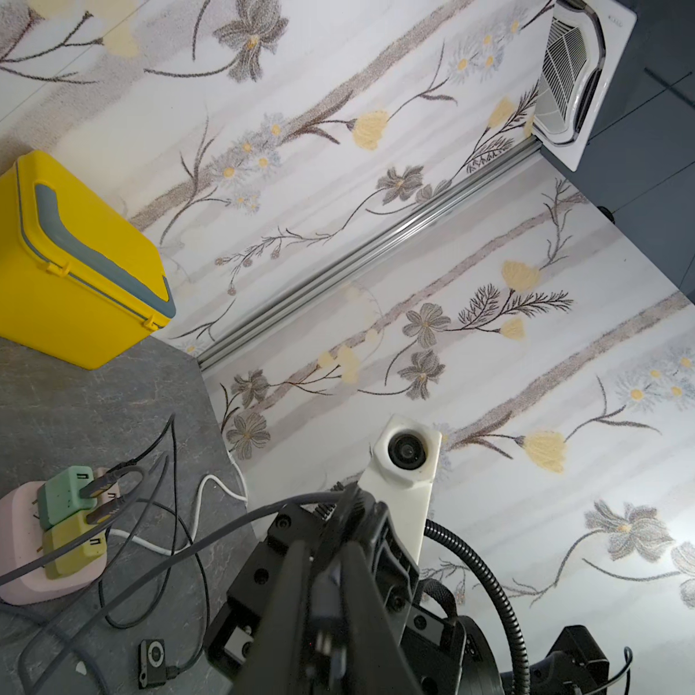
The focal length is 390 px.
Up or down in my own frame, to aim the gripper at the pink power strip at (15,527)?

It's down.

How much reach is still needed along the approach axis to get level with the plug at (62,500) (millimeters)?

Estimated 204 millimeters.

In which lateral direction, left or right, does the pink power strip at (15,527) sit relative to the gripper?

For the pink power strip at (15,527), it's left.

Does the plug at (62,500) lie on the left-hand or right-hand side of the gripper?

Left for the plug at (62,500).

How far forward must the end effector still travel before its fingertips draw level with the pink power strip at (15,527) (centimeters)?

Estimated 18.2 centimeters.

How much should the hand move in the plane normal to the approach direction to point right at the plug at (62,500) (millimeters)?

Shift 246 millimeters to the left and 204 millimeters down.

